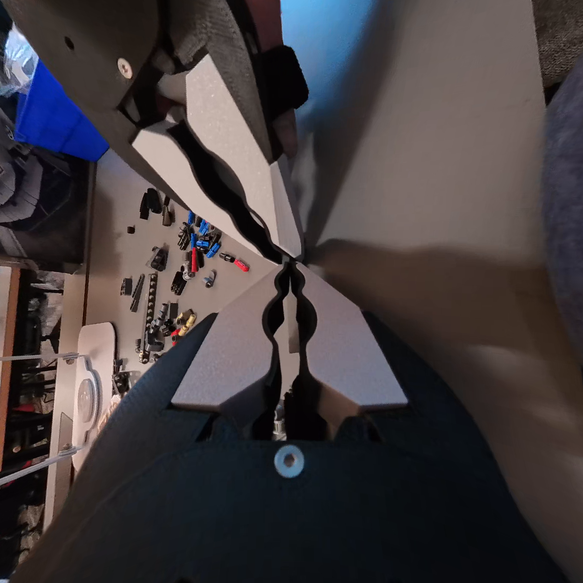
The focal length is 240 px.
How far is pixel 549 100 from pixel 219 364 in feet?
0.53

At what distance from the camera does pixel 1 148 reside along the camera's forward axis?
1.300 feet

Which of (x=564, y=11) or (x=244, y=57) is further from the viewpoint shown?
(x=564, y=11)

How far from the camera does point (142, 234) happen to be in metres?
0.32

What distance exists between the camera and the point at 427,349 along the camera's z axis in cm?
11.5

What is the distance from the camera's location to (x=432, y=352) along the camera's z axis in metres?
0.11

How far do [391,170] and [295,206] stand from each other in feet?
0.18

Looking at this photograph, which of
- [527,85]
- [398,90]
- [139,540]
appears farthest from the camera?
[398,90]

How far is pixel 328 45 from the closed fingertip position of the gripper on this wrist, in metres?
0.15

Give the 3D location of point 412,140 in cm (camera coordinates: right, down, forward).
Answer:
(6.3, -7.8, 12.7)

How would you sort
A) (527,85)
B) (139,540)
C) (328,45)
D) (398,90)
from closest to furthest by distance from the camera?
(139,540) < (527,85) < (398,90) < (328,45)

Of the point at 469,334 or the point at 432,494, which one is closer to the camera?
the point at 432,494

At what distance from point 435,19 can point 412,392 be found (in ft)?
0.59

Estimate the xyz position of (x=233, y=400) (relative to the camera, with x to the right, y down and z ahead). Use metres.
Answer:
(-0.015, 0.029, 0.064)

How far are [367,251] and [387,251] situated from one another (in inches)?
0.43

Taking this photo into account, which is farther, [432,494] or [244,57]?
[244,57]

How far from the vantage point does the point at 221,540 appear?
40mm

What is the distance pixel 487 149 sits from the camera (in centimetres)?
10.8

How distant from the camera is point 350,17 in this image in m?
0.15

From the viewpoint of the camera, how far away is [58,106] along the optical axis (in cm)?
32.7

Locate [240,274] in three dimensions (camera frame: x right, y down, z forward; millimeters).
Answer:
(-42, -13, 198)

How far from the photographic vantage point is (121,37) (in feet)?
0.28

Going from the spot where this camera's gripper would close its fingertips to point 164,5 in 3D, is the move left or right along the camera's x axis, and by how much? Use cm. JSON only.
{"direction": "left", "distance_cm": 4.1}

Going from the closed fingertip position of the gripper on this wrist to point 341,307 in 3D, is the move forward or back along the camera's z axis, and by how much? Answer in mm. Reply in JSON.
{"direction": "back", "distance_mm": 54}

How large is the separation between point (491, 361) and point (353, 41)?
196 mm

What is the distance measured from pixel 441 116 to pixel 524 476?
15.8 cm

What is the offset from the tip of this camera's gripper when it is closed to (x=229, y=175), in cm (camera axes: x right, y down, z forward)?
(-3.6, -5.2, -0.9)
